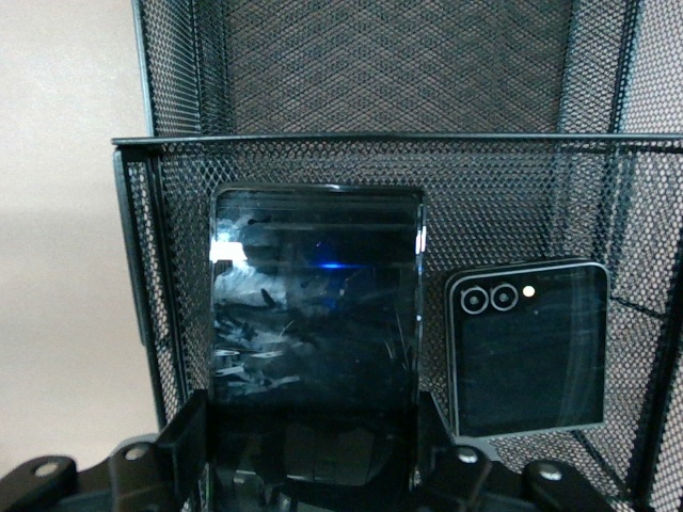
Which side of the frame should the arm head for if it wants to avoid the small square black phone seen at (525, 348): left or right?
left

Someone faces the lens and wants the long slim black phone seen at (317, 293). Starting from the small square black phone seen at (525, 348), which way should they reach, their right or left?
right

